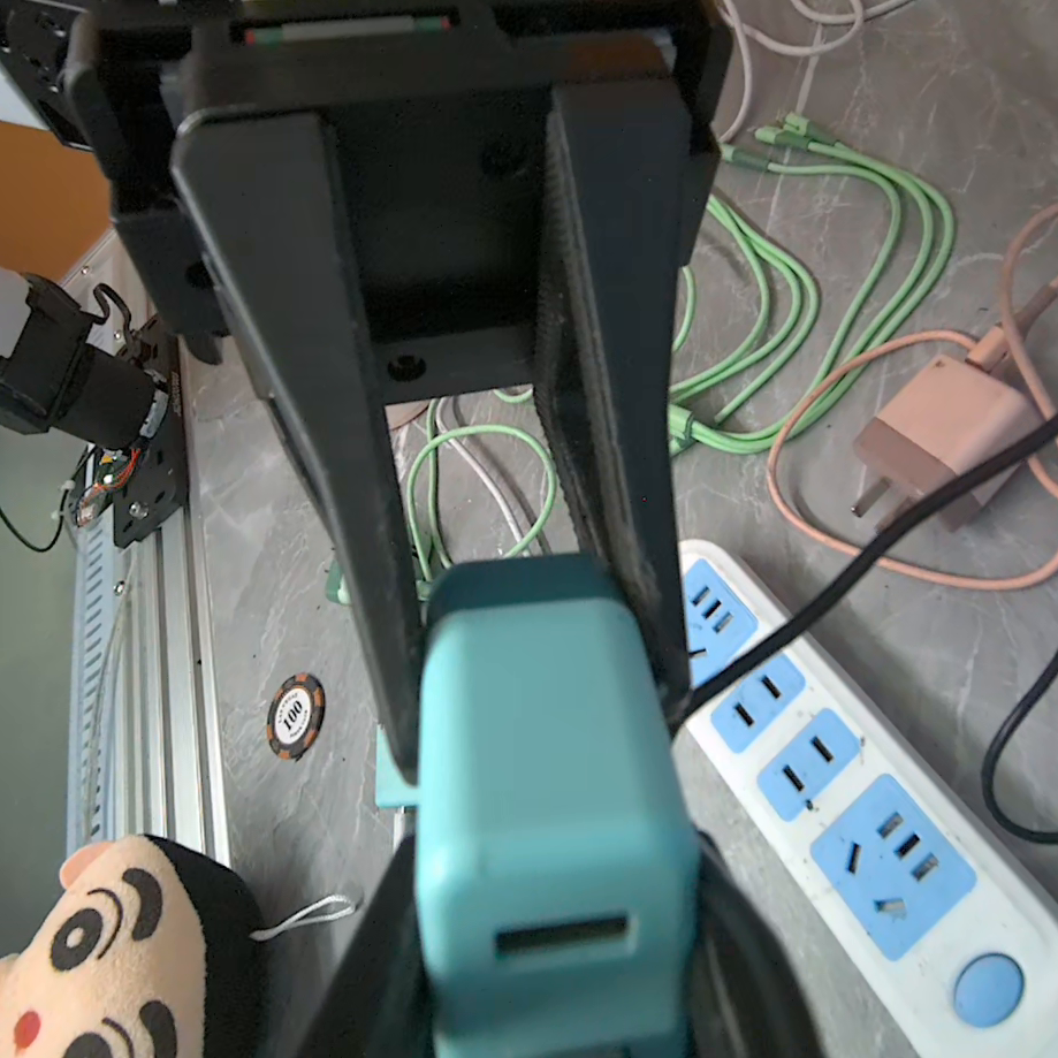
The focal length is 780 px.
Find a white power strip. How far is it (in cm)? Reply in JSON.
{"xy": [1051, 1056], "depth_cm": 19.5}
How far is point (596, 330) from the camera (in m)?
0.105
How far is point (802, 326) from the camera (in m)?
0.341
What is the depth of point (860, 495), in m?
0.300
